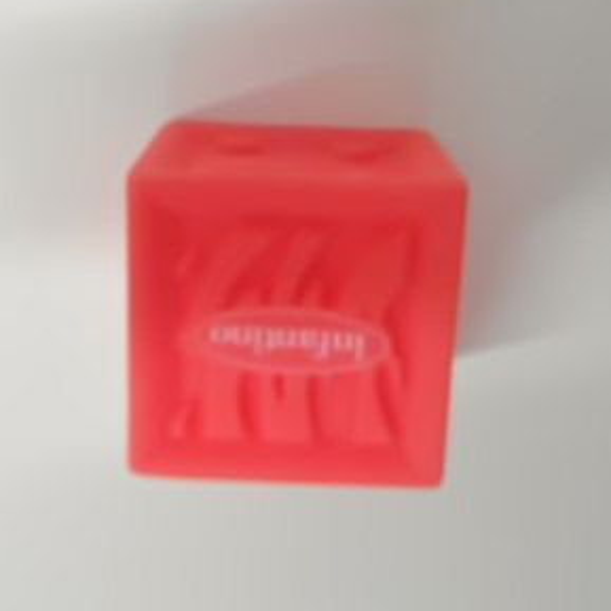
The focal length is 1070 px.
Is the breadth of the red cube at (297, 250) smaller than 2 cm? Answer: No.
